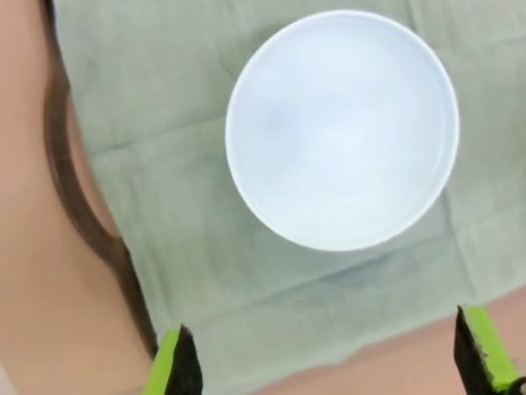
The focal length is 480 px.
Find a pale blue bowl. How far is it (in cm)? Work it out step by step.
Pixel: (341, 130)
Endpoints: (341, 9), (341, 251)
Size in pixels = 251 − 9 = 242 px
Physical size ≈ 12.8 cm
Depth = focal length × physical size ÷ size in pixels = 480 × 12.8 ÷ 242 = 25.4 cm
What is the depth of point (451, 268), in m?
0.310
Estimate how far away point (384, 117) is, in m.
0.263
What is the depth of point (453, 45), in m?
0.292
